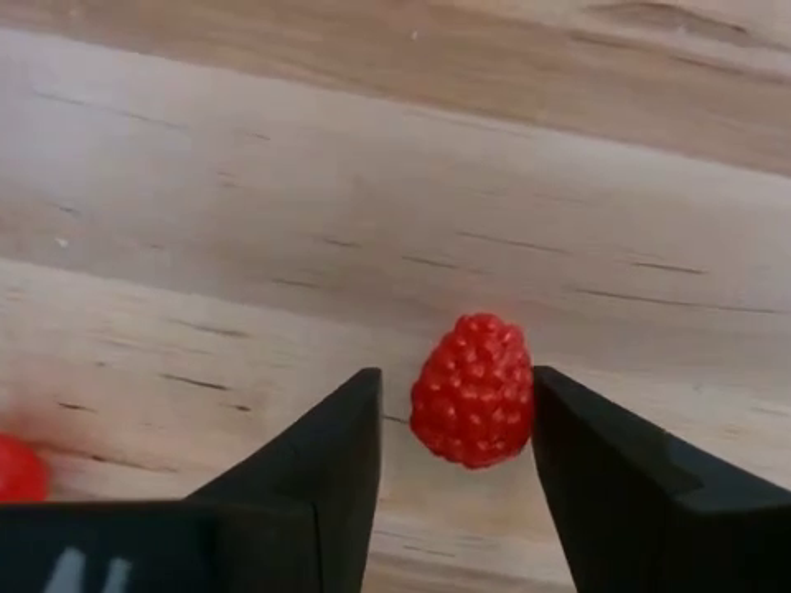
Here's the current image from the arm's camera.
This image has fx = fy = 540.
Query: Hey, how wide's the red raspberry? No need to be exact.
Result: The width across the red raspberry works out to 2 centimeters.
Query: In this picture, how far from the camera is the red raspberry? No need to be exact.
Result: Seen from the camera, the red raspberry lies at a depth of 9 centimeters.
